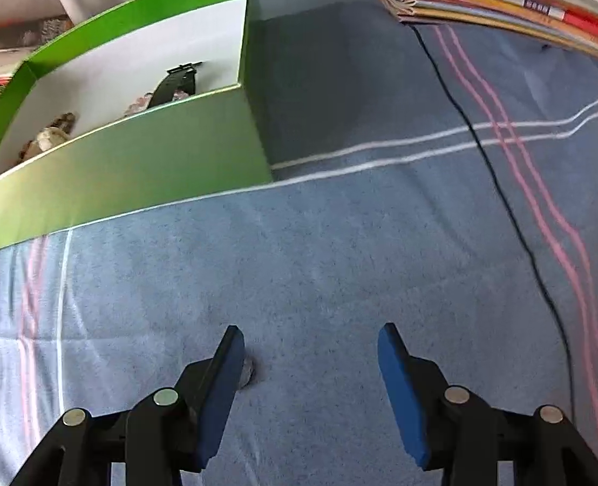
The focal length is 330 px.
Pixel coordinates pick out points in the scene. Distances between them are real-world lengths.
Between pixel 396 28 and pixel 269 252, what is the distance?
23.2 cm

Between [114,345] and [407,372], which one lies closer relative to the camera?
[407,372]

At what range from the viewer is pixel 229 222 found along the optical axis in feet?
0.61

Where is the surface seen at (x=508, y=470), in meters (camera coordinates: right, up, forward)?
(0.101, -0.111, 0.109)

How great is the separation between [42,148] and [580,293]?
379 millimetres

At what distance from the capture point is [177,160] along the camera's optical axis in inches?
6.44

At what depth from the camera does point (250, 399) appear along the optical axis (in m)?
0.14

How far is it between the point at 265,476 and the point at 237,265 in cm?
10.9

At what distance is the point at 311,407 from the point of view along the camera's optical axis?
13.9 cm

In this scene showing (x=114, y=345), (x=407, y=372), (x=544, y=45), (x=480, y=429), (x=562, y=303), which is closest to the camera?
(x=480, y=429)

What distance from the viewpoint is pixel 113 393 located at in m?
0.15

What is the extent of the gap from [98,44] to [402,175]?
32.5 cm

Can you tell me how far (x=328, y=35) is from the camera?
253 millimetres

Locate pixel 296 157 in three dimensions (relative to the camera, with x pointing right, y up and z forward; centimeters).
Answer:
(-0.2, 5.2, 19.9)

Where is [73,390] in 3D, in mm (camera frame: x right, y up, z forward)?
(-139, -88, 154)

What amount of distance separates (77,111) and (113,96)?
48 mm

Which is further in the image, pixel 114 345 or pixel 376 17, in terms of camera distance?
pixel 376 17

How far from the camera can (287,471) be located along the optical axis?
0.13 meters

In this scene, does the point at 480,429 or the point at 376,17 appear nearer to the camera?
the point at 480,429

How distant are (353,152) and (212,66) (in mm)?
158

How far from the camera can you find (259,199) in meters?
0.19

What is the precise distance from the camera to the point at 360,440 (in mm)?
130

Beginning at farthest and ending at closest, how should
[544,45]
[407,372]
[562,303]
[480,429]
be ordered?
[544,45] > [562,303] > [407,372] > [480,429]
